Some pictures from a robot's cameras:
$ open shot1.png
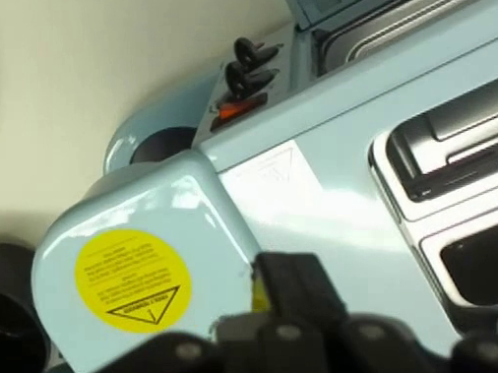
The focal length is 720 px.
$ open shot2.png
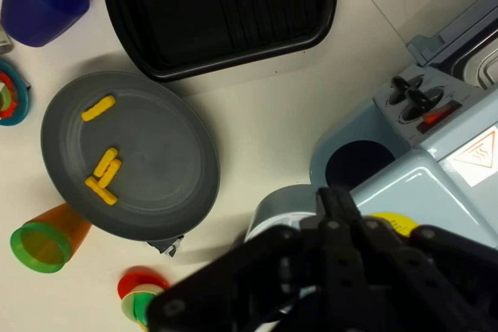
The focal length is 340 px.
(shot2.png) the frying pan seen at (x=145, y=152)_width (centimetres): 25
